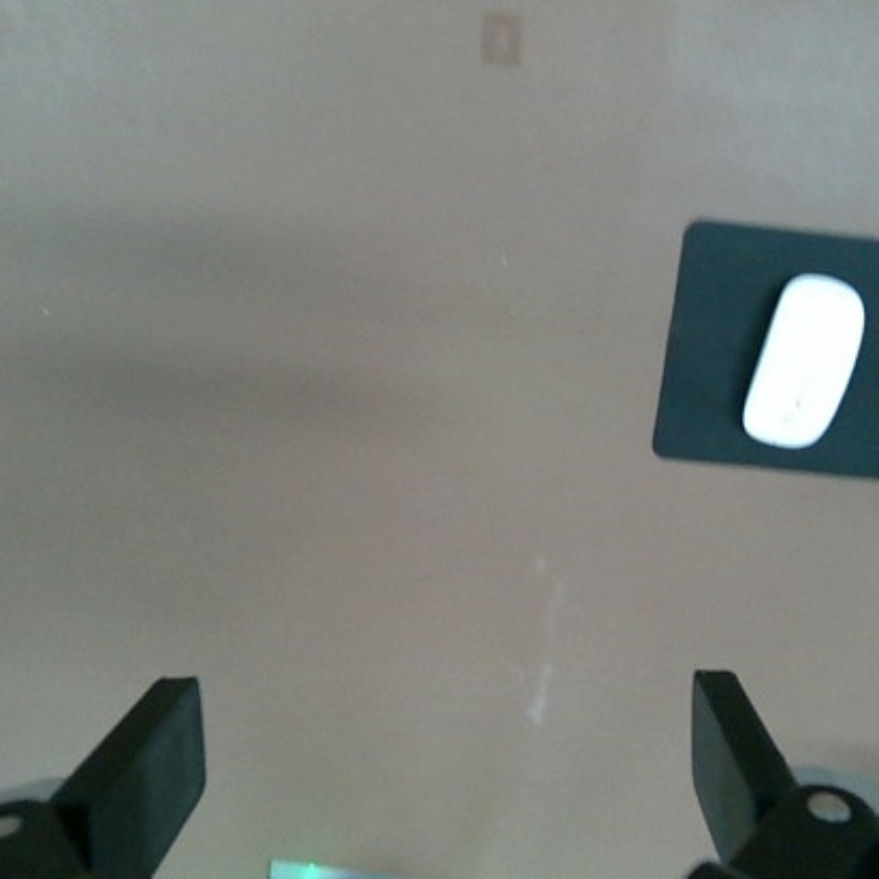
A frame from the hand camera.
In the wrist camera image, the vertical offset of the white oval mouse from the gripper's pointing line is 2 inches up.
Measured along the approach axis, the fingertips are short of the white oval mouse by 15 inches.
To line the gripper up with the white oval mouse, it needs to move 8 inches right.
